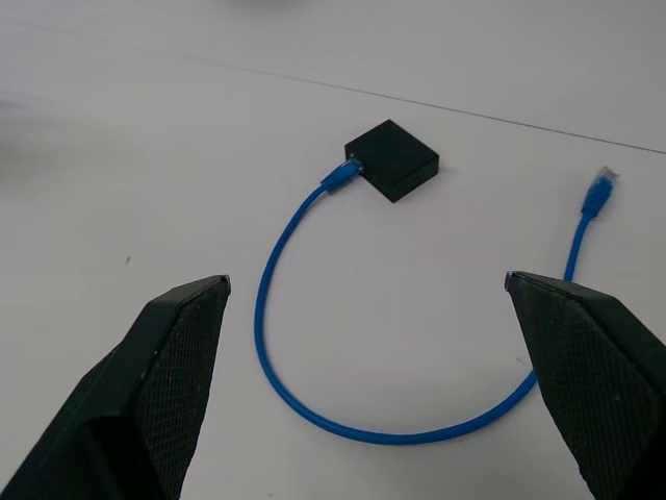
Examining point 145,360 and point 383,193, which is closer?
point 145,360

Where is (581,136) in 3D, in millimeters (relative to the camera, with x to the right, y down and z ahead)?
(181, -79, 287)

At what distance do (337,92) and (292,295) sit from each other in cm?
19.2

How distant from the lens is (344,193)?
288 millimetres

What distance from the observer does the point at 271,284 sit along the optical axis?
0.256m

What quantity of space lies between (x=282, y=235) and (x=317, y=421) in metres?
0.122

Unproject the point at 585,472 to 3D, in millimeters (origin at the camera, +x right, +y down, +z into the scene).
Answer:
(46, 40, 72)

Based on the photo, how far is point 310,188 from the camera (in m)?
0.295

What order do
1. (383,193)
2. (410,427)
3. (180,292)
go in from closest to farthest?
(180,292) < (410,427) < (383,193)

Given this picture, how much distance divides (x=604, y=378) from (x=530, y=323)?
0.025 m

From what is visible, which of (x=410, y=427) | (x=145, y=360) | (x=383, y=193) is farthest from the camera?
(x=383, y=193)

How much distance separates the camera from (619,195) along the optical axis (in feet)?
0.820

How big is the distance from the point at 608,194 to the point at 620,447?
0.763 feet

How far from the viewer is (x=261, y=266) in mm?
266

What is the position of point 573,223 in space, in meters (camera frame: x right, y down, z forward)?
(0.149, -0.015, 0.244)

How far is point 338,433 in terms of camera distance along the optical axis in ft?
0.632

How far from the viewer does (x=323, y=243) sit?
0.881 ft

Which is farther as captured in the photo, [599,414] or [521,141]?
[521,141]

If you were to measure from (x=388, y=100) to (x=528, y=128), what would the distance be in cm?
10.8

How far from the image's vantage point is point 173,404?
67 mm

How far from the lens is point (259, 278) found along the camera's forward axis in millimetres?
261

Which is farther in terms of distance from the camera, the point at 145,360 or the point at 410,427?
the point at 410,427

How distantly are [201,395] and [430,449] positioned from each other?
13.4 cm
